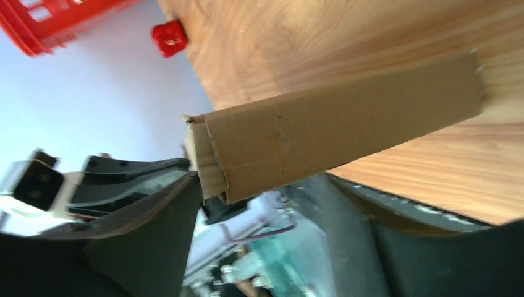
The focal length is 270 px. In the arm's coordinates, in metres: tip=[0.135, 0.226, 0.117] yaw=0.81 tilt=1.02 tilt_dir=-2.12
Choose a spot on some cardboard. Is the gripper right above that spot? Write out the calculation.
Cardboard: pixel (262, 143)
Spot straight below the gripper: (391, 95)
Error right in the image: about 0.013 m, after correcting for the viewing angle (in raw pixels, the point is left of the landing spot)
Error up in the image: about 0.056 m, after correcting for the viewing angle (in raw pixels, the point is below the landing spot)
Image right, in the arm's axes = (cos(yaw), sin(yaw)) = (cos(0.81), sin(0.81)) = (0.689, 0.724)
Image up, in the arm's axes = (-sin(yaw), cos(yaw)) = (-0.724, 0.689)
Move = error right * image right + error up * image up = 0.013 * (0.689, 0.724) + 0.056 * (-0.724, 0.689) = (-0.032, 0.048) m
New position = tip + move = (0.135, 0.226) + (-0.032, 0.048) = (0.103, 0.274) m
Distance to move = sqrt((-0.032)^2 + 0.048^2) = 0.058 m
Lined up (within 0.02 m)? 0.058 >= 0.02, so no
